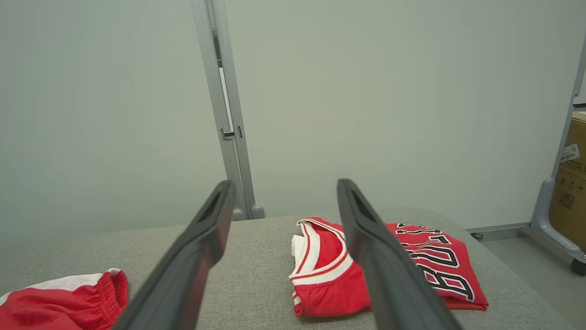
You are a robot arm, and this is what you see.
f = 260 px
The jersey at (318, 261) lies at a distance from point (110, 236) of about 15.6in.
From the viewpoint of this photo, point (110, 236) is 17.8in away.
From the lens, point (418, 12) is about 24.6in away.
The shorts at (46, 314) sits 9.5in from the camera.
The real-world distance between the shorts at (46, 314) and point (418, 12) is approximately 33.7in.
